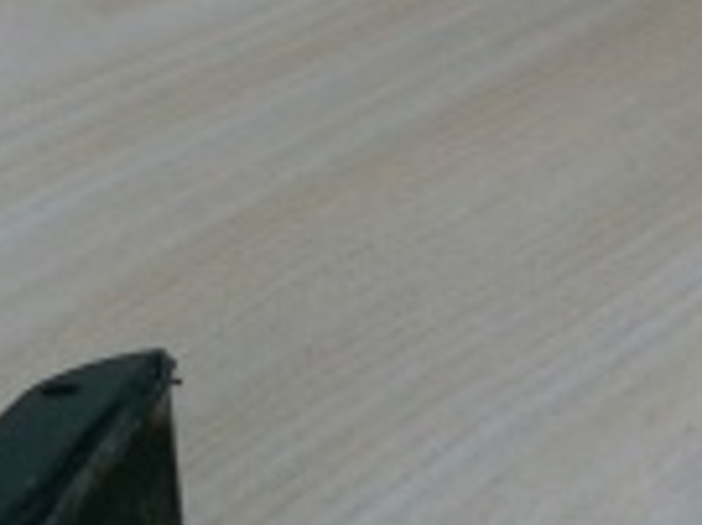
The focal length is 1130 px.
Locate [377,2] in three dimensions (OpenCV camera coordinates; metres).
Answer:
(0.005, -0.045, 0.199)

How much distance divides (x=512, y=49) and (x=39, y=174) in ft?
0.255

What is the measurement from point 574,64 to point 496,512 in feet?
0.276

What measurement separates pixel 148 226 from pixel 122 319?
0.055 feet

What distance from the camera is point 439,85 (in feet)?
0.608

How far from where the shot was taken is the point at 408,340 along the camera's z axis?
0.153 metres

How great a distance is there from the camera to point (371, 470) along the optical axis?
0.141m

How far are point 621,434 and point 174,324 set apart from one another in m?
0.062

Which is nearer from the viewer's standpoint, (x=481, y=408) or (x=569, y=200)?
(x=481, y=408)

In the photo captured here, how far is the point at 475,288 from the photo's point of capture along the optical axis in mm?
159

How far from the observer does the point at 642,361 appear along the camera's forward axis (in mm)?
150

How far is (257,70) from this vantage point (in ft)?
0.618

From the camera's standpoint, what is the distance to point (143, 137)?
0.179 meters

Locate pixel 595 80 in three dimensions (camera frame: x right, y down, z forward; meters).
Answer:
(0.041, -0.030, 0.185)

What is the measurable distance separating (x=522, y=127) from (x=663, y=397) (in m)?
0.053

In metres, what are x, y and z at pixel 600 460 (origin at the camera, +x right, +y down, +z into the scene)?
(0.032, 0.025, 0.140)

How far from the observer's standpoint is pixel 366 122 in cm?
18.0

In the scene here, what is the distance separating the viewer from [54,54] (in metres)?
0.192

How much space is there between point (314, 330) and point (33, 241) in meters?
0.043
